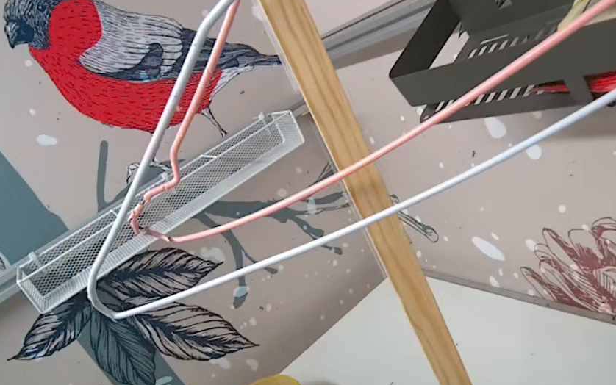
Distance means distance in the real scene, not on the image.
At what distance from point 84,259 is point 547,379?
2.156 ft

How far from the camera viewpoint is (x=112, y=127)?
818 millimetres

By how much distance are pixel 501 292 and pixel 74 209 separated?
0.685 m

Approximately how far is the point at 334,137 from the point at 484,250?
55.8 centimetres

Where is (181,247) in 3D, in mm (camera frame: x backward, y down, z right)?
(-864, 94, -210)

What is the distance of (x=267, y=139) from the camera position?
0.853m

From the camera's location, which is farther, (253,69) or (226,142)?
(253,69)

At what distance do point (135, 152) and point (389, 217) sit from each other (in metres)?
0.593

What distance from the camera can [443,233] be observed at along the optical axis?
0.865 m

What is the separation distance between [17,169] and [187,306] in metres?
0.313

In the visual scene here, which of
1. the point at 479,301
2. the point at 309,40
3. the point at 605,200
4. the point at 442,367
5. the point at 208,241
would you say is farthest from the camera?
the point at 208,241

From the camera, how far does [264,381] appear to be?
752 mm

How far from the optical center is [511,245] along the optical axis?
0.740m

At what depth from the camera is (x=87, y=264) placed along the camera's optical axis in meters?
0.758

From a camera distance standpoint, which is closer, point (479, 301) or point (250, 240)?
point (479, 301)

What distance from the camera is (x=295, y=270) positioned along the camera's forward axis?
0.954 m

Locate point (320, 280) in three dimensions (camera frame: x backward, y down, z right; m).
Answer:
(-0.978, 0.168, 0.028)

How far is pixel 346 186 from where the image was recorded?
0.334 m

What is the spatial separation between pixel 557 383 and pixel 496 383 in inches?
3.00

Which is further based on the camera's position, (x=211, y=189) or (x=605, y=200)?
(x=211, y=189)

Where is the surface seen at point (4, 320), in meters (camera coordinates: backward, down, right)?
(-0.752, 0.182, -0.442)

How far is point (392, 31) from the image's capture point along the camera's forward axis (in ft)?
2.189

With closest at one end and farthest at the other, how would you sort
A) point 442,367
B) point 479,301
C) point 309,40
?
point 309,40, point 442,367, point 479,301
